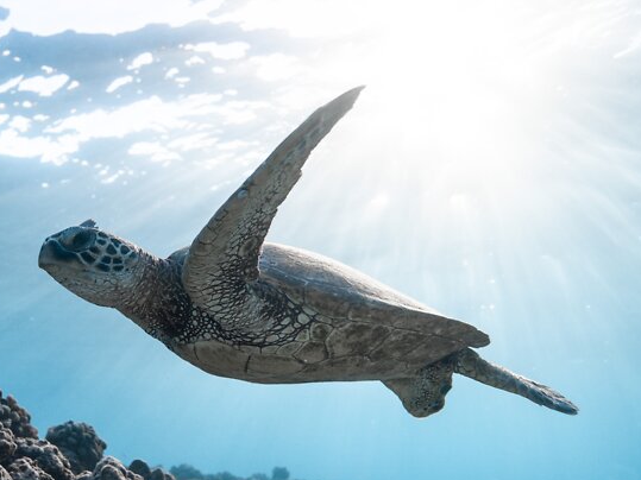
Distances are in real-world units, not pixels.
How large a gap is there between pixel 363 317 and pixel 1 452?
2.57 metres

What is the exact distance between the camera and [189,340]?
358cm

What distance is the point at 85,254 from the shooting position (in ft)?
9.60

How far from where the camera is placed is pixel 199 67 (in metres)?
12.0

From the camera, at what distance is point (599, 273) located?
31.3m

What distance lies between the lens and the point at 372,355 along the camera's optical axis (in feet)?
14.1

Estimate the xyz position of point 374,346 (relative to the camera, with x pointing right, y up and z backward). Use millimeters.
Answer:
(357, -839, -4152)

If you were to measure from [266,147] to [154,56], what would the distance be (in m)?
4.74

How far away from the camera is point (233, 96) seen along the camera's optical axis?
1315 centimetres

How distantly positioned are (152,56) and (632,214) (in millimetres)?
19508

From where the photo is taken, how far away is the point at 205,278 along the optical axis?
317 centimetres

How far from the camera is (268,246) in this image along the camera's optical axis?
13.7 ft

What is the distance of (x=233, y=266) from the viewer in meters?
3.22

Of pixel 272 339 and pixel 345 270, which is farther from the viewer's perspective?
pixel 345 270

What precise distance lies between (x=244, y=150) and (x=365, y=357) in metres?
11.9

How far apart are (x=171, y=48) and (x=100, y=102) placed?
248 centimetres

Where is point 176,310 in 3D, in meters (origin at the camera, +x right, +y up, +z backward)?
(-1.04, -0.50, -3.45)

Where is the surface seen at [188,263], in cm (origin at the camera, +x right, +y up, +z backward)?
(-84, -14, -308)

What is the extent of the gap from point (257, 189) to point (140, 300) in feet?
3.96
